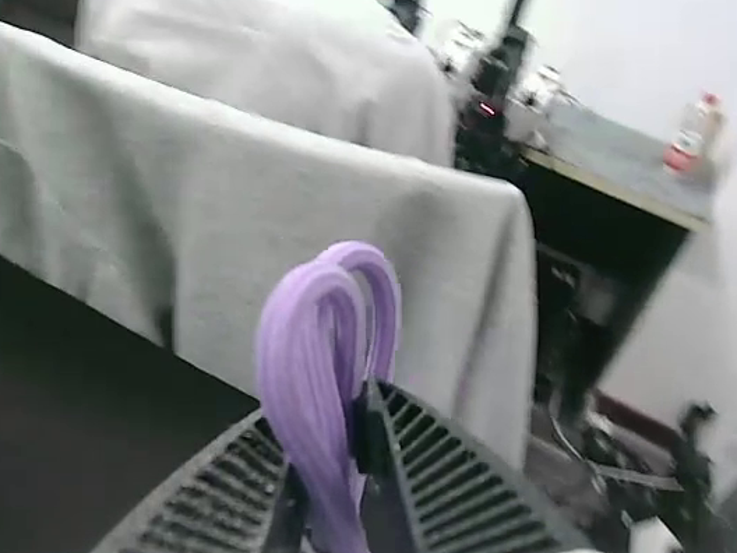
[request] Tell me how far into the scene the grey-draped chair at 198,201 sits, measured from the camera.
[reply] Close to 57.0 cm.
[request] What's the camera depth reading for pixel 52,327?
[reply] Around 60.2 cm.
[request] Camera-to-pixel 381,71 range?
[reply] Somewhere near 64.7 cm.
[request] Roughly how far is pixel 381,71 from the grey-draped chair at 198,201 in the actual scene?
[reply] It's about 23.2 cm.
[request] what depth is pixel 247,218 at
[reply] Close to 56.5 cm.
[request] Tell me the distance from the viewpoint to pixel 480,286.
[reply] It's roughly 56.2 cm from the lens.
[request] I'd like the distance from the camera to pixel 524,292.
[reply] About 58.1 cm.
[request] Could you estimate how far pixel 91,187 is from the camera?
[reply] The depth is 58.0 cm.
